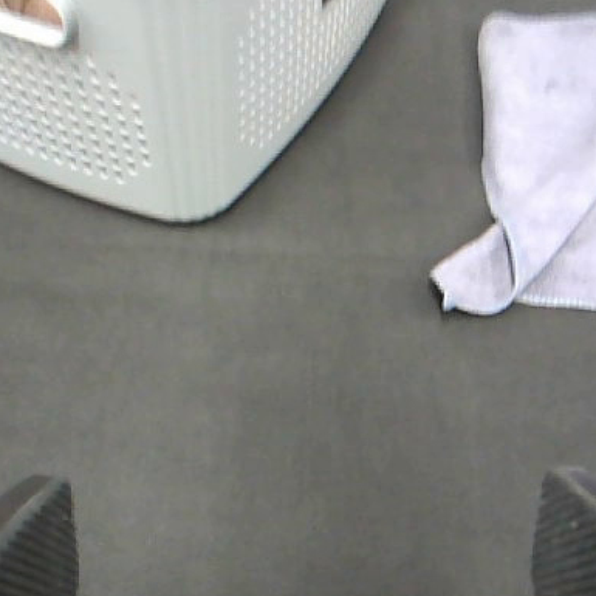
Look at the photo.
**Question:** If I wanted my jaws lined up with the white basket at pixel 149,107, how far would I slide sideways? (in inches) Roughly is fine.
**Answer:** 3 to the left

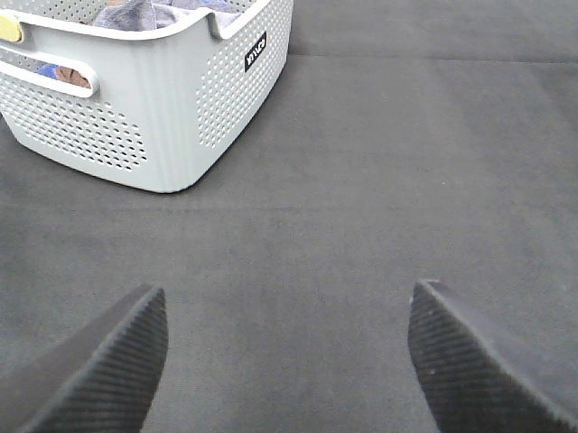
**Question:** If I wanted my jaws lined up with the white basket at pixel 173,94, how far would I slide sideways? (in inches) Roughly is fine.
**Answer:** 4 to the left

